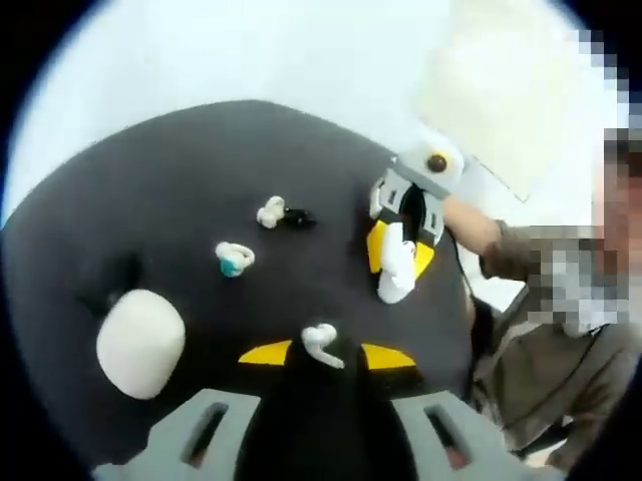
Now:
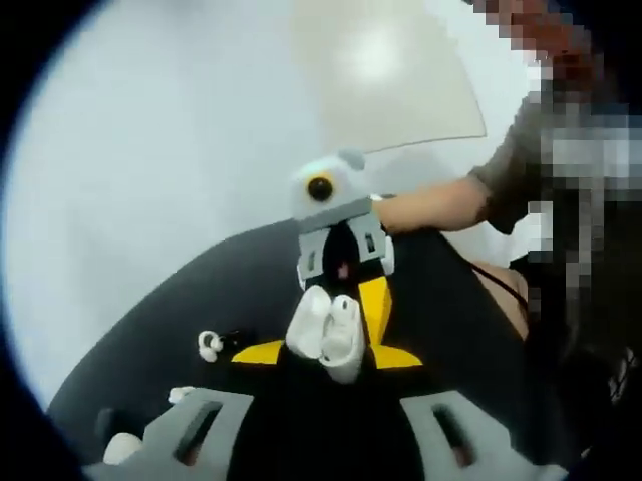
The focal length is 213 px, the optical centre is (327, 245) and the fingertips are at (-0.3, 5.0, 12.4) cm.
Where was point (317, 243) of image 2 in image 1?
[400, 187]
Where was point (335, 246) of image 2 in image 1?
[410, 197]
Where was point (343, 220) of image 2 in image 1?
[424, 189]
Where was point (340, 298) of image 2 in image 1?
[410, 244]
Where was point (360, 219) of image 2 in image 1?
[433, 199]
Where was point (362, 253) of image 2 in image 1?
[427, 223]
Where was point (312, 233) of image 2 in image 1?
[400, 177]
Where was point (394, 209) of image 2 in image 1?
[447, 205]
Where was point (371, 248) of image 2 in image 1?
[433, 225]
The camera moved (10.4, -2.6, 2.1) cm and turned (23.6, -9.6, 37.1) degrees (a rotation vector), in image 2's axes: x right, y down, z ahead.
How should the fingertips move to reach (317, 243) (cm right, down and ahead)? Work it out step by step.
In image 1: (400, 187)
Lens distortion: small
Corrected for the turn = (400, 187) rotated by (-23.6, 9.6, -37.1) degrees = (411, 227)
Parallax in x = 411 - 317 = 94 px
Pixels from centre = 411 - 327 = 84 px
Depth = (focal length * move right - pixels from centre * move ahead) / parallax = (213 * 10.4 - 84 * 2.1) / 94 = (2215.2 - 176.4) / 94 = 2038.8 / 94 = 21.7 cm
Right of the camera = (x - centre x) * depth / focal length = (317 - 327) * 21.7 / 213 = -1.0 cm
Down from the camera = (y - centre y) * depth / focal length = (243 - 245) * 21.7 / 213 = -0.2 cm
From the fingertips = (right, down, depth) - fingertips = (-1.0, -0.2, 21.7) - (-0.3, 5.0, 12.4) = (-0.7, -5.2, 9.3) cm
Between the fingers? no
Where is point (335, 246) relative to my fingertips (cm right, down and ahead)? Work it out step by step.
In image 1: (410, 197)
Lens distortion: small
Corrected for the turn = (410, 197) rotated by (-23.6, 9.6, -37.1) degrees = (426, 227)
Parallax in x = 426 - 335 = 91 px
Pixels from centre = 426 - 327 = 99 px
Depth = (focal length * move right - pixels from centre * move ahead) / parallax = (213 * 10.4 - 99 * 2.1) / 91 = (2215.2 - 207.9) / 91 = 2007.3 / 91 = 22.1 cm
Right of the camera = (x - centre x) * depth / focal length = (335 - 327) * 22.1 / 213 = 0.8 cm
Down from the camera = (y - centre y) * depth / focal length = (246 - 245) * 22.1 / 213 = 0.1 cm
From the fingertips = (right, down, depth) - fingertips = (0.8, 0.1, 22.1) - (-0.3, 5.0, 12.4) = (1.1, -4.9, 9.7) cm
Between the fingers? no
